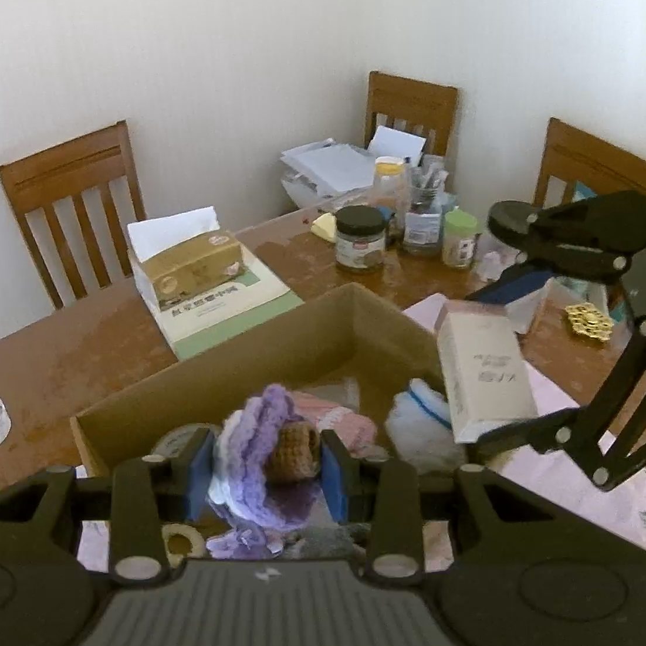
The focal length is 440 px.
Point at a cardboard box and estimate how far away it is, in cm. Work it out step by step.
Pixel: (207, 259)
Edges: (152, 285), (240, 245)
Span in the image = sqrt((240 - 152)**2 + (285 - 245)**2) = 97 px
Physical span ~ 12.6 cm
Distance = focal length * physical span / span in the image = 440 * 12.6 / 97 = 57.2 cm
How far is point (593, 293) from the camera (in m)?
0.826
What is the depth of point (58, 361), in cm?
53.8
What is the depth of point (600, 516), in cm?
29.0
